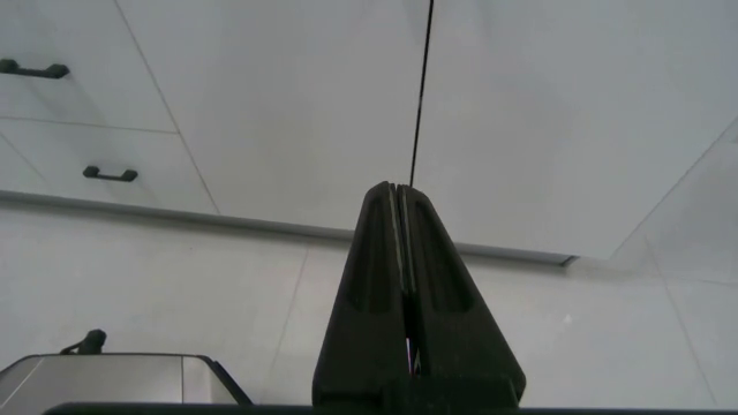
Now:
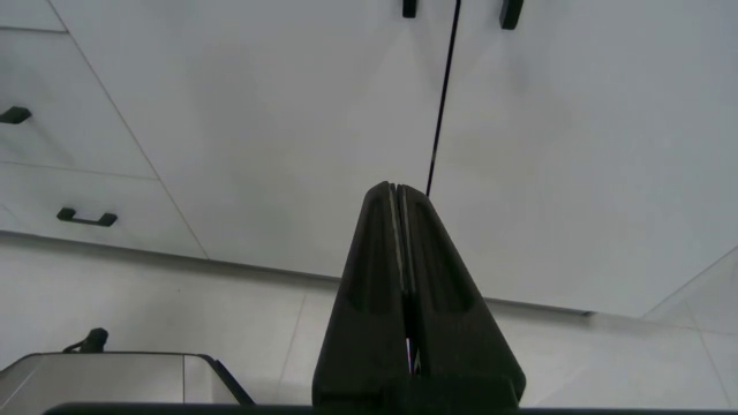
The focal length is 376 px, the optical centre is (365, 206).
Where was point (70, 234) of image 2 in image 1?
[92, 194]
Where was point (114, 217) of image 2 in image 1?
[135, 173]
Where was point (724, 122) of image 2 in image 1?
[661, 67]
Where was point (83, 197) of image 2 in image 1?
[108, 154]
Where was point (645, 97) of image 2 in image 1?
[594, 44]
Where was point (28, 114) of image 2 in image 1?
[66, 71]
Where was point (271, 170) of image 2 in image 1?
[279, 120]
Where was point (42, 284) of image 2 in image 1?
[65, 240]
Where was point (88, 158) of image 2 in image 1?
[116, 113]
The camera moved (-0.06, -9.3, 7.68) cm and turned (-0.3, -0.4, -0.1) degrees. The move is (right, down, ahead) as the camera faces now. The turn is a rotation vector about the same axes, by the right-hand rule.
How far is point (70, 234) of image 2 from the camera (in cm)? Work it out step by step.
In image 1: (92, 194)
Lens distortion: small
Corrected for the turn = (92, 194) rotated by (0.3, 0.4, 0.1) degrees = (96, 192)
Parallax in y = 192 - 234 = -42 px
Pixels from centre = 192 - 206 = -14 px
Depth = (focal length * move down - pixels from centre * move ahead) / parallax = (376 * (-9.3) - (-14) * 7.68) / (-42) = (-3496.8 - (-107.52)) / (-42) = -3389.28 / (-42) = 80.7 cm
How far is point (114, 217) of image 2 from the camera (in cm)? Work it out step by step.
In image 1: (135, 173)
Lens distortion: small
Corrected for the turn = (135, 173) rotated by (0.3, 0.4, 0.1) degrees = (139, 171)
Parallax in y = 171 - 217 = -46 px
Pixels from centre = 171 - 206 = -35 px
Depth = (focal length * move down - pixels from centre * move ahead) / parallax = (376 * (-9.3) - (-35) * 7.68) / (-46) = (-3496.8 - (-268.8)) / (-46) = -3228 / (-46) = 70.2 cm
